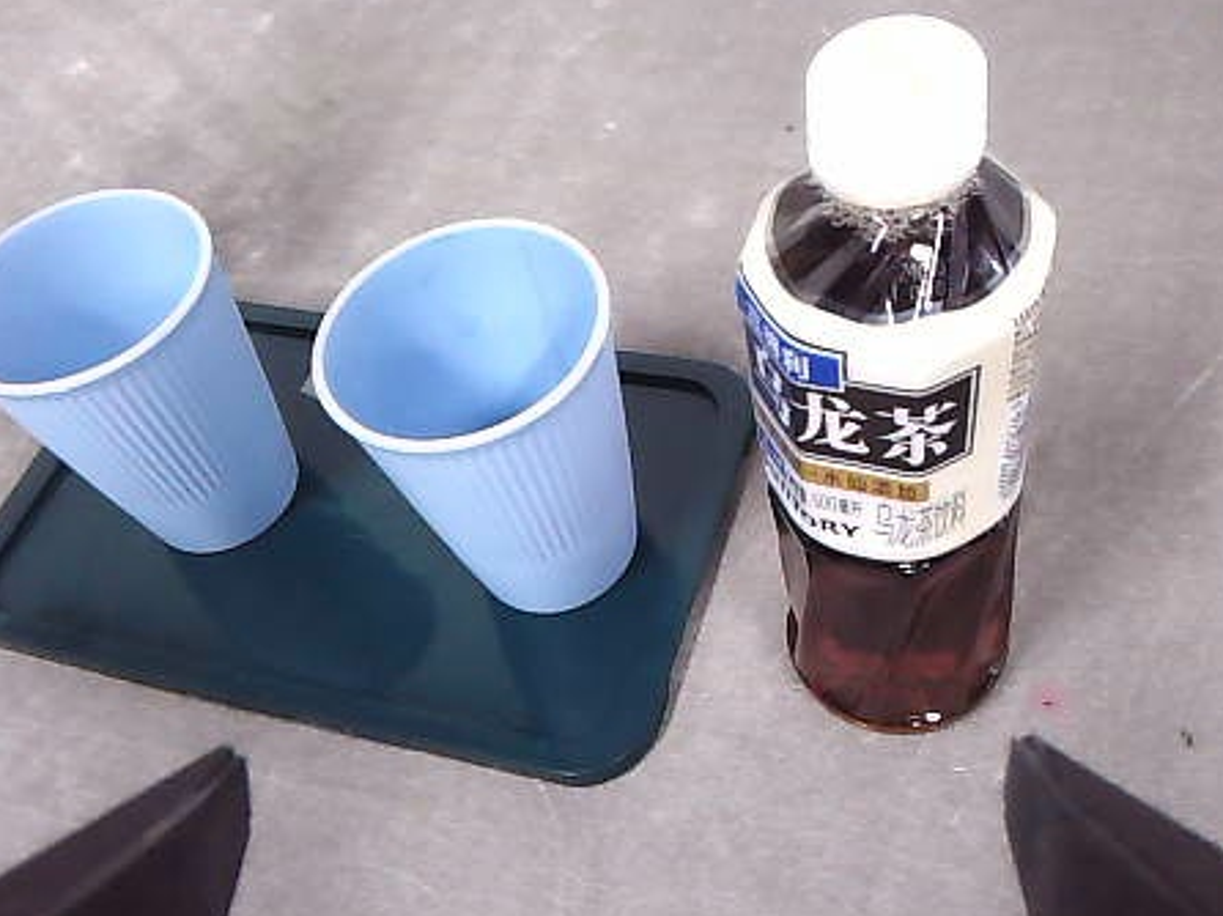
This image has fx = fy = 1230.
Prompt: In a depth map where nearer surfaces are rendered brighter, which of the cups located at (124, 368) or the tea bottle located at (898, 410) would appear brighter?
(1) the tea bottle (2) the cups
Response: (1)

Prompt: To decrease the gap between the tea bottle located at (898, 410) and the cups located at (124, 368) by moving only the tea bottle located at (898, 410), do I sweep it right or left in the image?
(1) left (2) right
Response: (1)

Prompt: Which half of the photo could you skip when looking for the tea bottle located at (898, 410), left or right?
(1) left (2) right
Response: (1)

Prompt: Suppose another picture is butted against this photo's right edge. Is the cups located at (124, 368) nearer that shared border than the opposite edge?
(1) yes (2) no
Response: (2)

